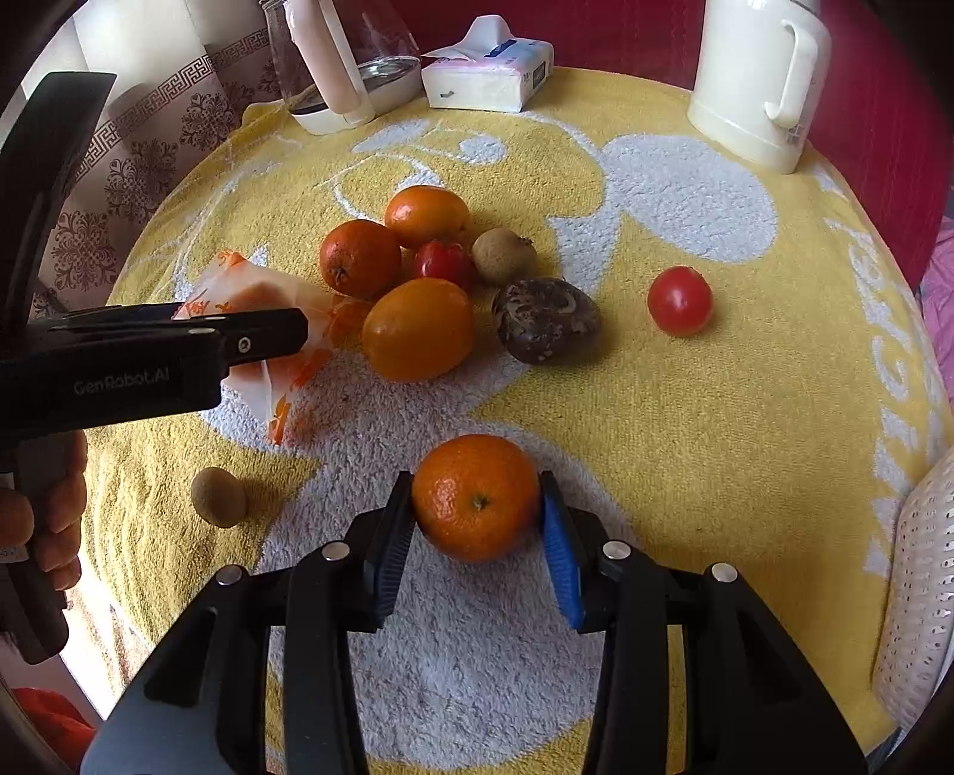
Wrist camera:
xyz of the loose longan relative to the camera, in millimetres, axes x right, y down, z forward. -105, 43, 120
